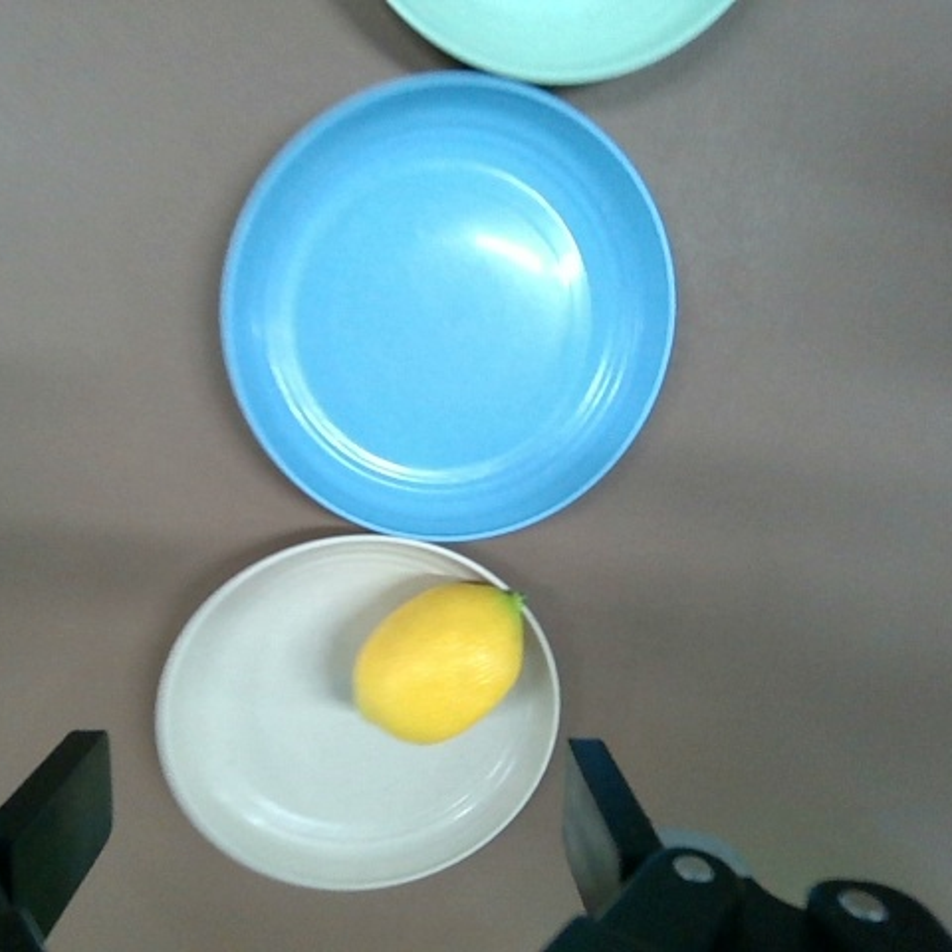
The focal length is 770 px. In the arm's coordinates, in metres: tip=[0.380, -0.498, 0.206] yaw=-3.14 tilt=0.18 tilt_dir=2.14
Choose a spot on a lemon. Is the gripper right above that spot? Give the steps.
Lemon: pixel (439, 661)
Spot straight below the gripper: (322, 510)
Error right in the image ~ 0.047 m
Error up in the image ~ -0.054 m
Image right, in the arm's axes = (cos(yaw), sin(yaw)) = (cos(-3.14), sin(-3.14)) = (-1.000, -0.002)
Image up, in the arm's axes = (-sin(yaw), cos(yaw)) = (0.002, -1.000)
Move = error right * image right + error up * image up = 0.047 * (-1.000, -0.002) + (-0.054) * (0.002, -1.000) = (-0.047, 0.054) m
Goal = tip + move = (0.380, -0.498) + (-0.047, 0.054) = (0.333, -0.444) m
Distance to move = sqrt((-0.047)**2 + 0.054**2) = 0.072 m
Lined up (within 0.02 m)? 0.072 >= 0.02, so no
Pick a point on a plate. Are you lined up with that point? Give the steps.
Plate: pixel (244, 796)
Spot straight below the gripper: (322, 510)
Error right in the image ~ -0.045 m
Error up in the image ~ -0.147 m
Image right, in the arm's axes = (cos(yaw), sin(yaw)) = (cos(-3.14), sin(-3.14)) = (-1.000, -0.002)
Image up, in the arm's axes = (-sin(yaw), cos(yaw)) = (0.002, -1.000)
Move = error right * image right + error up * image up = -0.045 * (-1.000, -0.002) + (-0.147) * (0.002, -1.000) = (0.045, 0.147) m
Goal = tip + move = (0.380, -0.498) + (0.045, 0.147) = (0.425, -0.351) m
Distance to move = sqrt(0.045**2 + 0.147**2) = 0.154 m
Lined up (within 0.02 m)? 0.154 >= 0.02, so no
